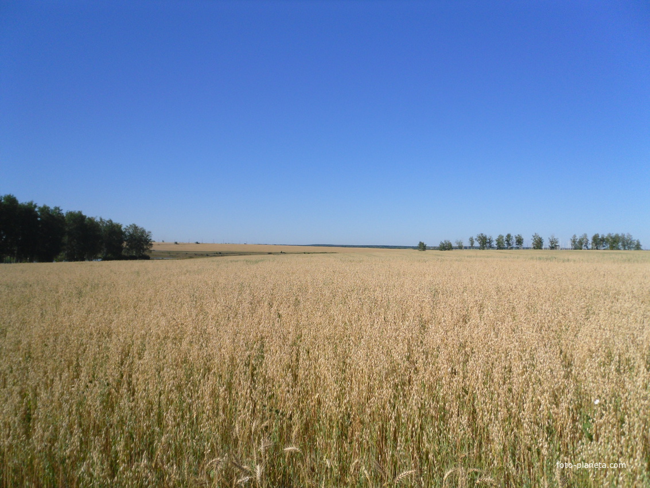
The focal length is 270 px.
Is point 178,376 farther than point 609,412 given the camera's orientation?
Yes

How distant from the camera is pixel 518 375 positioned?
3486 mm

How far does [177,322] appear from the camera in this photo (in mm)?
5895

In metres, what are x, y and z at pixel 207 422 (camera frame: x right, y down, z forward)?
(-1.19, 1.82, 2.72)

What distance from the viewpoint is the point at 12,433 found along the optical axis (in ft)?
8.72

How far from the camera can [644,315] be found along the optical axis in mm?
6801

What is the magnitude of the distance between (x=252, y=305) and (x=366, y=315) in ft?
11.6

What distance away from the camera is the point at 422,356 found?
3.94m

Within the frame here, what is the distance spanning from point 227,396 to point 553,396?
392 centimetres

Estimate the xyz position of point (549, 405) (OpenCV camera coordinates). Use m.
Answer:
(2.45, 1.76, 2.91)

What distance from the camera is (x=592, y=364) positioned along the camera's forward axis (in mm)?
3727

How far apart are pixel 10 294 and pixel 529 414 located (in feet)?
51.6

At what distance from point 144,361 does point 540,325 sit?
7526 mm

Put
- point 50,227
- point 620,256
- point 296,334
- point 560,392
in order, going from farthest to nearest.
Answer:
point 50,227
point 620,256
point 296,334
point 560,392

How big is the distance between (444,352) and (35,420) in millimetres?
5049

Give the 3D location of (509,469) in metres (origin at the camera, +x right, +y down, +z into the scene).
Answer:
(1.56, 1.91, 2.26)

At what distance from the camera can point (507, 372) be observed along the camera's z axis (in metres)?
3.84

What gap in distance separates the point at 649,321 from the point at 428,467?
7671mm

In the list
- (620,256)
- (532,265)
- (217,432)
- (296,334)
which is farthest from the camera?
(620,256)

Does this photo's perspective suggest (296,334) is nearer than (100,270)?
Yes

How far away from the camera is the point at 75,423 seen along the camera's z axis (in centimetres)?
281

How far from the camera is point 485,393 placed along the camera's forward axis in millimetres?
3061

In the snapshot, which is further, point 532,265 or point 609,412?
point 532,265
